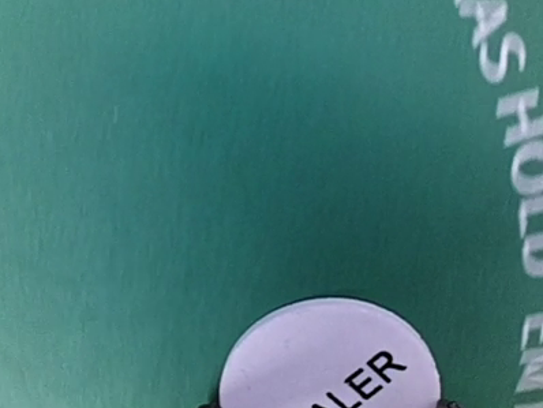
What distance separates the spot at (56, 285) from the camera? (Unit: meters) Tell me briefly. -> The camera is separated from the spot at (56, 285) by 0.095 m.
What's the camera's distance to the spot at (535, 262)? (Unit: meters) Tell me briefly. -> The spot at (535, 262) is at a depth of 0.086 m.
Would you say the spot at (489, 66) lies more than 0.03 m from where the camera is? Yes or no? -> Yes
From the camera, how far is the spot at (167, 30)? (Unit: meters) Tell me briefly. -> The spot at (167, 30) appears at a camera distance of 0.086 m.
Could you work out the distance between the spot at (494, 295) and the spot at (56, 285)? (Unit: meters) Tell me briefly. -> The estimated distance from the spot at (56, 285) to the spot at (494, 295) is 0.095 m.
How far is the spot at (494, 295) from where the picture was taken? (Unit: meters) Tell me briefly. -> From the viewpoint of this photo, the spot at (494, 295) is 0.088 m away.
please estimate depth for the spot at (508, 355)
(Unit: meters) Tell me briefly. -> In camera coordinates, the spot at (508, 355) has a depth of 0.090 m.
